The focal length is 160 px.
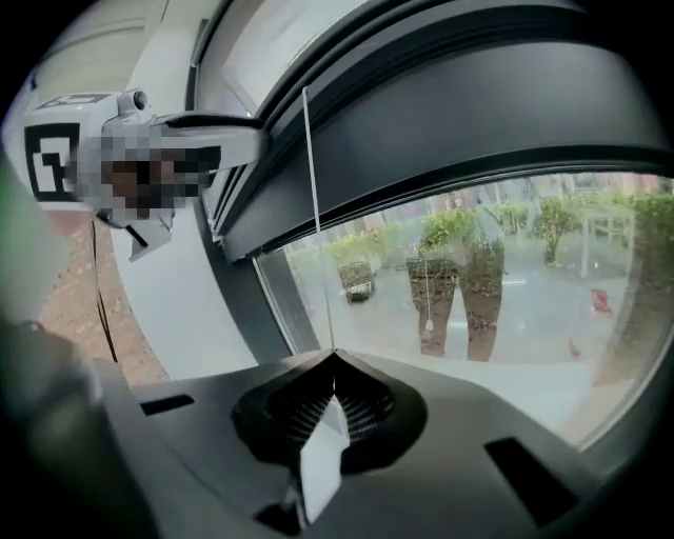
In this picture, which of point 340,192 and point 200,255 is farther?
point 200,255

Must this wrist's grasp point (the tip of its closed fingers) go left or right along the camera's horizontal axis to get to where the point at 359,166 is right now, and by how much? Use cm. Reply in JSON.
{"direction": "right", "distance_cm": 2.2}

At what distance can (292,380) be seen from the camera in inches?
2.62

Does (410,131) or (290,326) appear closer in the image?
(410,131)

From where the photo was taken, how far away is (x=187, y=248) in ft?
1.101

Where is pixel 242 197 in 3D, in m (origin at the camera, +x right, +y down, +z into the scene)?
(-0.122, -0.097, 0.179)

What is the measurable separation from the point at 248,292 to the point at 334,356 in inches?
15.92

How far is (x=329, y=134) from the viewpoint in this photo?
0.090 meters

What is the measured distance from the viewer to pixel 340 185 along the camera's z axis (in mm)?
104

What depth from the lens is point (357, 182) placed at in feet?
0.314

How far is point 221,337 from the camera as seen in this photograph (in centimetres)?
38.8

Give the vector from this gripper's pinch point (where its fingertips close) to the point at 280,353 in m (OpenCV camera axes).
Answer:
(-0.175, 0.213, 0.365)

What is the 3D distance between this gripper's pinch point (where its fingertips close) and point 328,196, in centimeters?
11.0

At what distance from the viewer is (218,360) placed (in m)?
0.375

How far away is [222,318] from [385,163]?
1.688 ft

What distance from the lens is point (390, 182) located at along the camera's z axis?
84 millimetres

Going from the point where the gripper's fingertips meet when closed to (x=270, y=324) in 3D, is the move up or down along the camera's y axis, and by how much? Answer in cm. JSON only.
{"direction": "down", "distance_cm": 11.1}

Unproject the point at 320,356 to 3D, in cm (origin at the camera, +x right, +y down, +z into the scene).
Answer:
(-1.0, 5.5, 9.7)

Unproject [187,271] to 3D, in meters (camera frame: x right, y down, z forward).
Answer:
(-0.398, -0.001, 0.337)

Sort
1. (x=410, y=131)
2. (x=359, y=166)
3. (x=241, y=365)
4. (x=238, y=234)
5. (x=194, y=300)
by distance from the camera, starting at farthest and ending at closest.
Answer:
(x=241, y=365) > (x=194, y=300) > (x=238, y=234) > (x=359, y=166) > (x=410, y=131)

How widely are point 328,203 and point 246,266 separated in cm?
38.7

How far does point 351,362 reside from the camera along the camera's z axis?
0.088 meters

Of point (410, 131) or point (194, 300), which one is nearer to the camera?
point (410, 131)

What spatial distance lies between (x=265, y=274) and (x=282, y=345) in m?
0.239

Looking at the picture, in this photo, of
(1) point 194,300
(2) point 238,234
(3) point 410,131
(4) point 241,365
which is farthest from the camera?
(4) point 241,365

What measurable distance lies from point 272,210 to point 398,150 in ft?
0.455

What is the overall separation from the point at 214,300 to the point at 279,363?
430 mm
